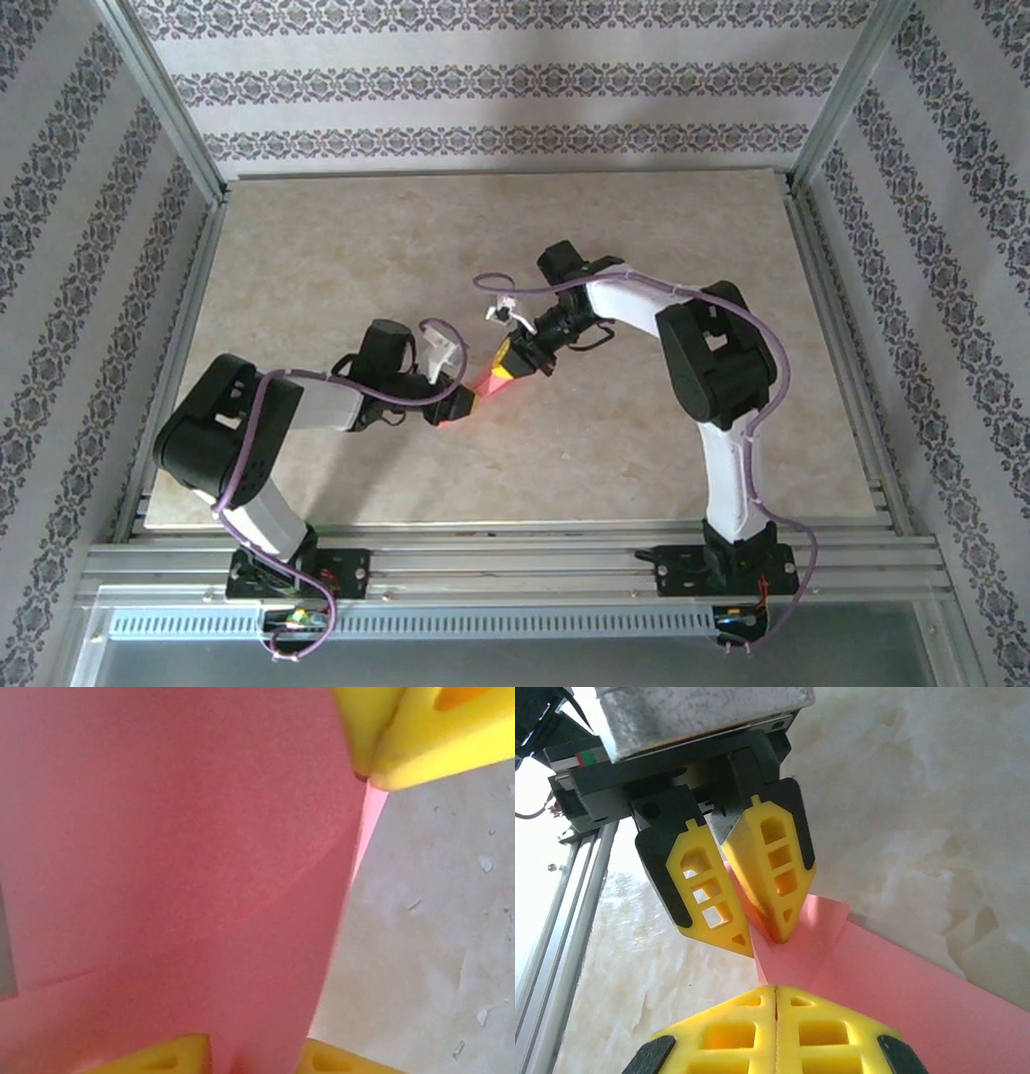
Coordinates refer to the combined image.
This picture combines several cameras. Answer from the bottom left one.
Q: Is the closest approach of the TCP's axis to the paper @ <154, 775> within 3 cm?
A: No.
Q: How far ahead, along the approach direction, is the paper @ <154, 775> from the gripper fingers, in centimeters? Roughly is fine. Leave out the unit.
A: 5
